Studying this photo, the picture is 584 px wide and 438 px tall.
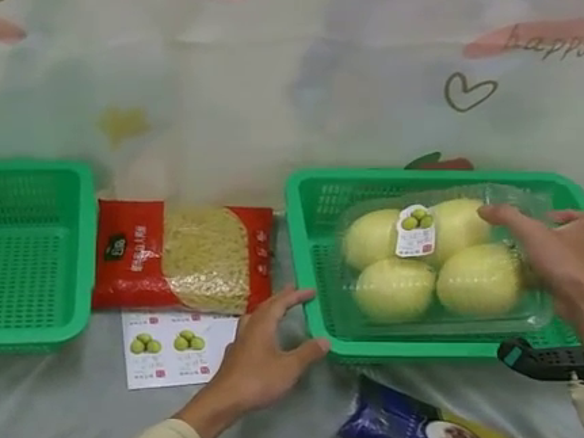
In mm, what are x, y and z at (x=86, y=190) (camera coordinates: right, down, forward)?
(-232, -37, 689)

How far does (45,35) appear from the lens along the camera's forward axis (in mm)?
589

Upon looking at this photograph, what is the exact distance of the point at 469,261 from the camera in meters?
0.629

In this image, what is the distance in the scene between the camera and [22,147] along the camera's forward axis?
0.720 m

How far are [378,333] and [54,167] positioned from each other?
42.2 cm

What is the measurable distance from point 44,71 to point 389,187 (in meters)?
0.418

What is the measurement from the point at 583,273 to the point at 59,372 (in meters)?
0.503

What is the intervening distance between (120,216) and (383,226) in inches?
12.04

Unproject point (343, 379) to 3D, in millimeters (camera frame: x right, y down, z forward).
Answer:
(53, 192, 698)

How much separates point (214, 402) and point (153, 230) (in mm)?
314

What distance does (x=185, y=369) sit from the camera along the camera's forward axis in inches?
26.46

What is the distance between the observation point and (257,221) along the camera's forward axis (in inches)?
31.25

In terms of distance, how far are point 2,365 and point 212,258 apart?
0.272 m

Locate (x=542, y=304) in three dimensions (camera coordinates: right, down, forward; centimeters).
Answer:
(22.5, 8.9, 64.1)

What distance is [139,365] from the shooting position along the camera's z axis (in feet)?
2.176

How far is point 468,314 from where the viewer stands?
25.69 inches

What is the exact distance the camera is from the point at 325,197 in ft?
2.592

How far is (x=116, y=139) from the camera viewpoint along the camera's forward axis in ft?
2.314
